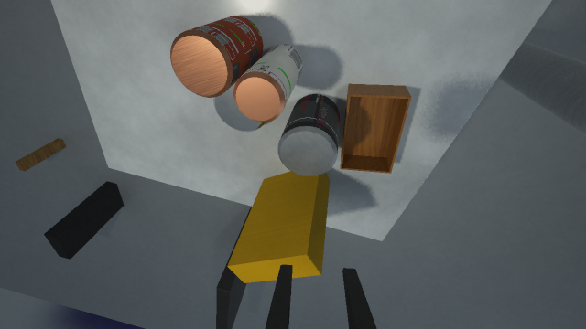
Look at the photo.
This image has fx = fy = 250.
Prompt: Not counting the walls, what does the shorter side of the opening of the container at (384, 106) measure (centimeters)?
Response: 7.1

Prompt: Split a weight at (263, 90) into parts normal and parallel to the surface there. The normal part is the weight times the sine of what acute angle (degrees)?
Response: 90

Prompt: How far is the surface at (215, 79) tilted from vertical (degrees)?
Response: 90

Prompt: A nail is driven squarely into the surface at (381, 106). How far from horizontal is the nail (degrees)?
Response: 90

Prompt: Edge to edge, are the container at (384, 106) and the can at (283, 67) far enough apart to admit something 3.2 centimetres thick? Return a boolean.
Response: true

